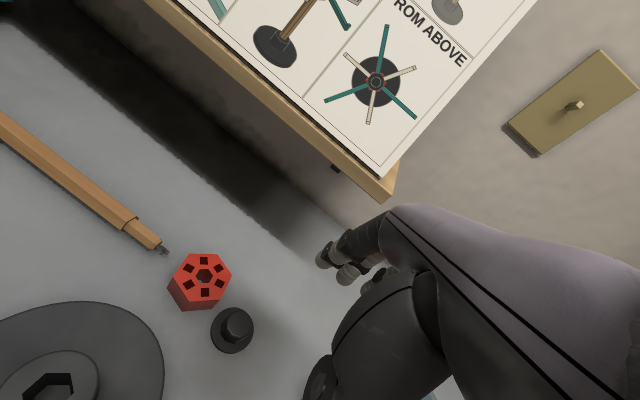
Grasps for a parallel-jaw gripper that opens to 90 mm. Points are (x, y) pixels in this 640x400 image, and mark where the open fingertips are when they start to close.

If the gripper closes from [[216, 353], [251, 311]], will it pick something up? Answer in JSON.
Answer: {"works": true}

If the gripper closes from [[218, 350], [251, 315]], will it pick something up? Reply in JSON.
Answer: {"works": true}

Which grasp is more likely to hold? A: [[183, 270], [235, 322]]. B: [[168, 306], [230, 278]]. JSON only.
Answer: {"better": "B", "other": "finger_hits_object"}

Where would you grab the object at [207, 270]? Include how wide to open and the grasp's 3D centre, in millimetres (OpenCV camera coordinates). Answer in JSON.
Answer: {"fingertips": [[167, 266], [226, 301]], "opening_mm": 79, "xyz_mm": [-144, 100, 319]}

